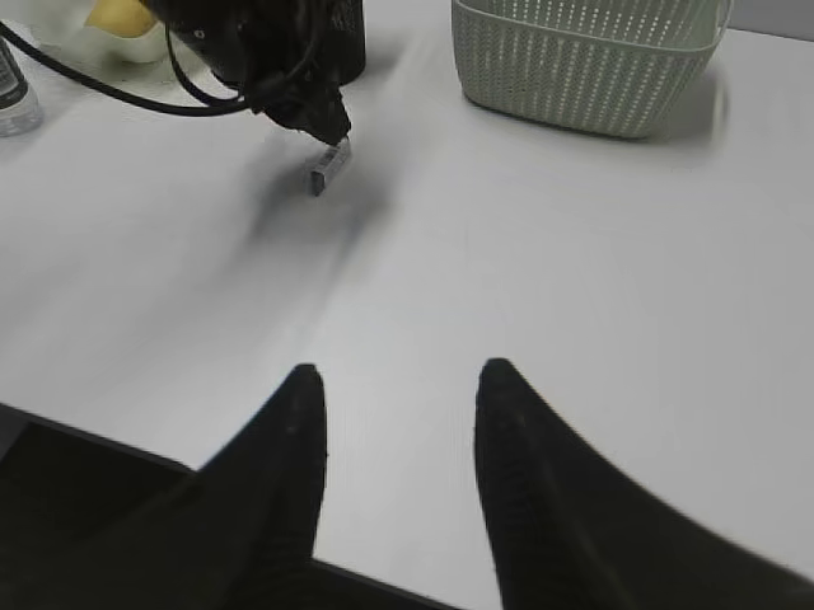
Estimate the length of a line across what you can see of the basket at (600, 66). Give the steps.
Physical size ≈ 18.1 cm
Opposite edges: (458, 69), (703, 69)
Size in the image = 703 − 458 = 245 px
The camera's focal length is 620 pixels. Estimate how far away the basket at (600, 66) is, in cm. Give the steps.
Distance from the camera = focal length × physical size ÷ size in the image = 620 × 18.1 ÷ 245 = 45.8 cm
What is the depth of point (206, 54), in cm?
34.0
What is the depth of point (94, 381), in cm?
37.2
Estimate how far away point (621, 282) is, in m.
0.41
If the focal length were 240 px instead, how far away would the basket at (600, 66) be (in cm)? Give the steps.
Distance from the camera = focal length × physical size ÷ size in the image = 240 × 18.1 ÷ 245 = 17.7 cm
